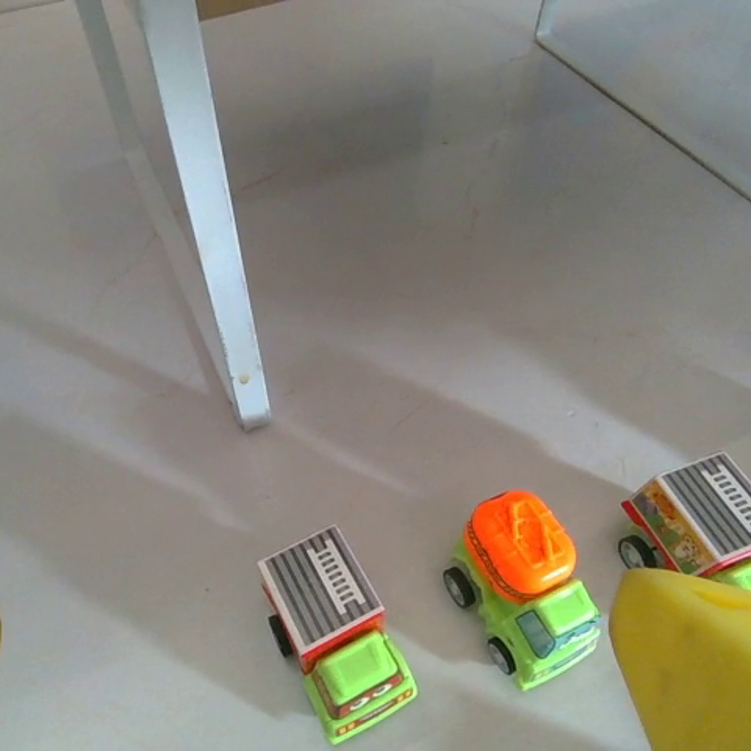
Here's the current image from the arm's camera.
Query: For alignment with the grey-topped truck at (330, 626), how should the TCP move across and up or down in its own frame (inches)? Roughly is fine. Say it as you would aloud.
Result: Zero inches right and two inches down
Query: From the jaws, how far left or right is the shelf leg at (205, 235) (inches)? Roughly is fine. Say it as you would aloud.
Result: One inch left
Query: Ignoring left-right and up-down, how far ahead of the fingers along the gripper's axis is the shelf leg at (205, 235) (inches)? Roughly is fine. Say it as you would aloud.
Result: Four inches
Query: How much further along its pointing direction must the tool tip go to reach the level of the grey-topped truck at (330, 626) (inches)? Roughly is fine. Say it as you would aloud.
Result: Two inches
